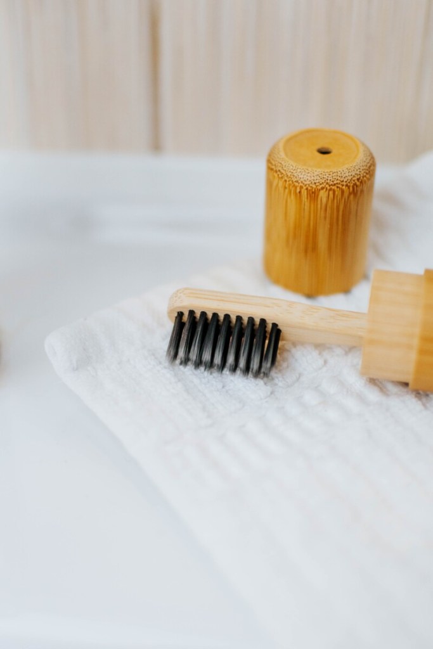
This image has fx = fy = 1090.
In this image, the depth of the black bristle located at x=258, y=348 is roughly 23.4 centimeters.
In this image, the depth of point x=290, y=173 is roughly 24.1 centimeters.
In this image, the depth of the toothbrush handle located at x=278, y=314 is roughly 23.7 centimeters.
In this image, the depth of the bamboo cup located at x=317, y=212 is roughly 24.2 centimeters.
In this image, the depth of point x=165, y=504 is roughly 22.1 centimeters.
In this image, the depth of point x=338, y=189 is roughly 23.9 centimeters.
